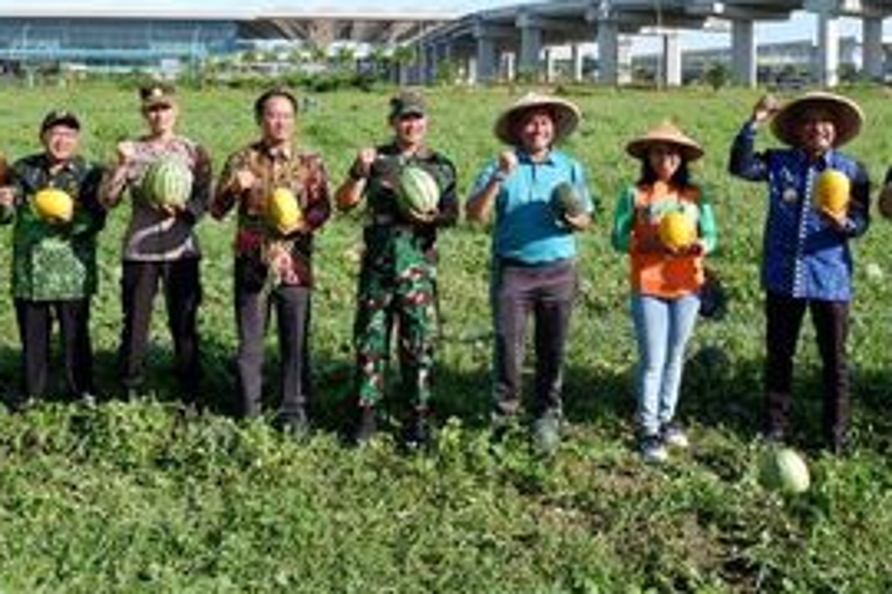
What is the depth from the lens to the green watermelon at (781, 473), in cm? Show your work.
Edges: (759, 471), (810, 471)
Actual size parallel to the image plane ≈ 28.7 cm
Size in the image = 810 - 759 = 51 px
Focal length ≈ 1270 px
Distance = focal length × actual size / size in the image = 1270 × 28.7 / 51 = 714.7 cm
